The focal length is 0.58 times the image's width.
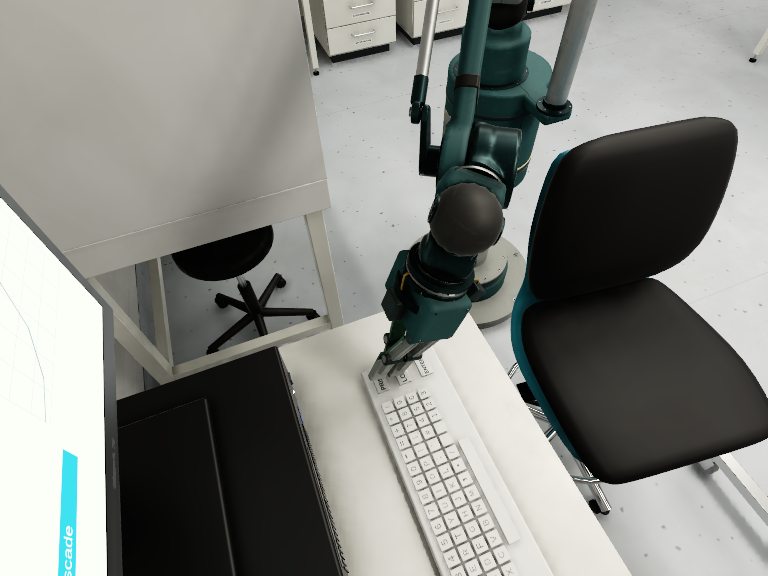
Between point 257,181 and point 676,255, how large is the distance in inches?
38.73

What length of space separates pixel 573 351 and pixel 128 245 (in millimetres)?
1080

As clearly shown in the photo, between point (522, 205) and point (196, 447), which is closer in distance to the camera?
point (196, 447)

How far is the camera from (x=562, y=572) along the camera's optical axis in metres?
0.596

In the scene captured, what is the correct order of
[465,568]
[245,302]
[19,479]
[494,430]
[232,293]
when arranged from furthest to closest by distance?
1. [232,293]
2. [245,302]
3. [494,430]
4. [465,568]
5. [19,479]

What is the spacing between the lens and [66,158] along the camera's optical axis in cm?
88.3

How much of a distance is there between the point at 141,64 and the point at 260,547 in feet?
2.663

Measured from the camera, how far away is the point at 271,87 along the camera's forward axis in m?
0.929

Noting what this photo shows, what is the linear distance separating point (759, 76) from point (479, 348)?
347.9 cm

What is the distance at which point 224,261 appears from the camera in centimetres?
139.6

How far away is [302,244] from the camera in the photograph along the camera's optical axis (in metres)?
2.192

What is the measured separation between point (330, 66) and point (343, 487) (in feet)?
10.435

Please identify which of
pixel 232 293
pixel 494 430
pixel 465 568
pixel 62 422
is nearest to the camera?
pixel 62 422

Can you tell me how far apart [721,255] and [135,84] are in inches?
92.77

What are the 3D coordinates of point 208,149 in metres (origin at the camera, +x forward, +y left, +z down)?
(0.978, 0.379, -0.299)

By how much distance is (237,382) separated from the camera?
2.186ft

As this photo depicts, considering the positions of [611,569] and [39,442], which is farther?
[611,569]

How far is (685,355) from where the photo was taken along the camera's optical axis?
40.54 inches

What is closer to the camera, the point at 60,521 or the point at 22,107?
the point at 60,521

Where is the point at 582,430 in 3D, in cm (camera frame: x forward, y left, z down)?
(94.4, -41.3, 29.7)

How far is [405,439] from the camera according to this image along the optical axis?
69.2 centimetres

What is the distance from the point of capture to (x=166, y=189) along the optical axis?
3.317 ft

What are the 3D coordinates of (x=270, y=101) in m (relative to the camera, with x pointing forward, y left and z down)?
(0.950, 0.238, -0.391)
